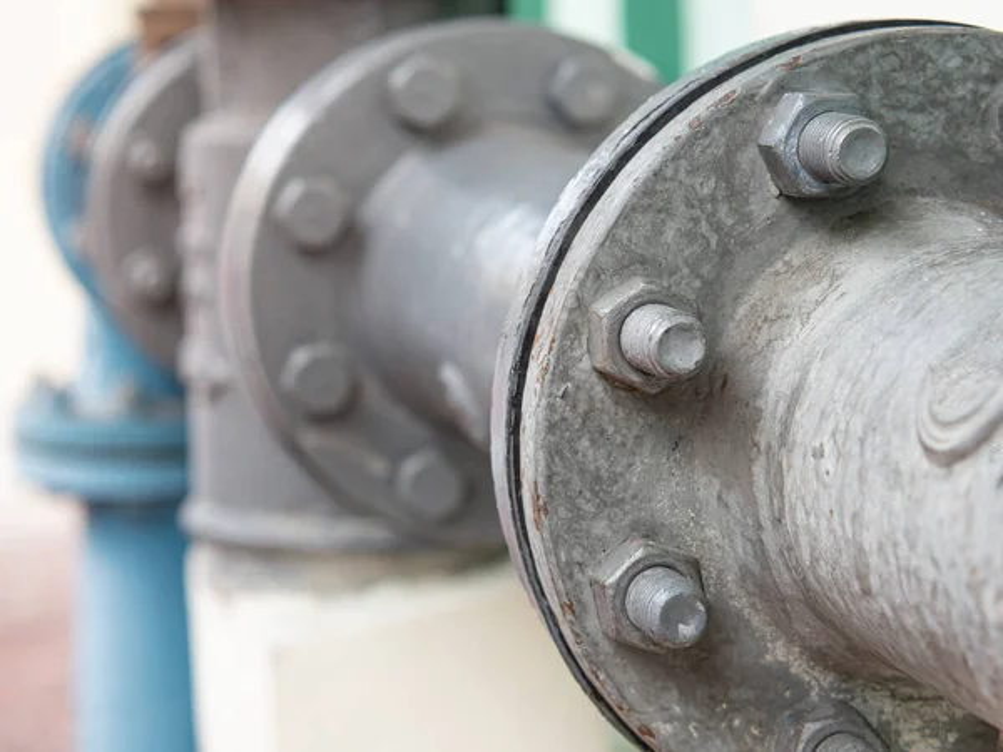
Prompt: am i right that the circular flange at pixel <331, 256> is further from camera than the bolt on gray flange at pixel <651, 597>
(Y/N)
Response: Y

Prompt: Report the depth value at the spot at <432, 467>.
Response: Somewhere near 0.767 metres.

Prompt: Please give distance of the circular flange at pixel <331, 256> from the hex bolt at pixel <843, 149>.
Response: approx 0.331 metres

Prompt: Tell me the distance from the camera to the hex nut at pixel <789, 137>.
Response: It's about 0.454 metres away.

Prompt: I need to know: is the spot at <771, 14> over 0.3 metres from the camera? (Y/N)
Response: Y

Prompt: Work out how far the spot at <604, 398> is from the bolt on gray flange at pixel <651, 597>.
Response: My estimate is 0.047 metres.

